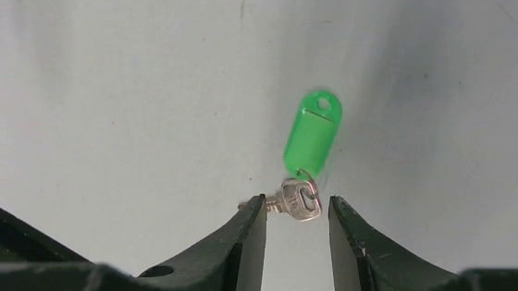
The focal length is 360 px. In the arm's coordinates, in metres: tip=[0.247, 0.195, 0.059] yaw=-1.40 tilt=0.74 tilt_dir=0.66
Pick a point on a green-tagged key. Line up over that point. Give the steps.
Green-tagged key: pixel (317, 119)
Where the gripper would land: (332, 172)
Gap right in the image: about -0.008 m
Gap up in the image: about 0.028 m
Image right, in the arm's axes = (cos(yaw), sin(yaw)) = (cos(-1.40), sin(-1.40)) = (0.170, -0.985)
Image up, in the arm's axes = (-sin(yaw), cos(yaw)) = (0.985, 0.170)
Move = gap right * image right + gap up * image up = -0.008 * (0.170, -0.985) + 0.028 * (0.985, 0.170) = (0.026, 0.013) m
Target = tip + move = (0.247, 0.195) + (0.026, 0.013) = (0.273, 0.208) m
Length of the move = sqrt(0.026^2 + 0.013^2) = 0.029 m
Lined up to begin with (within 0.02 m)? 0.029 >= 0.02, so no
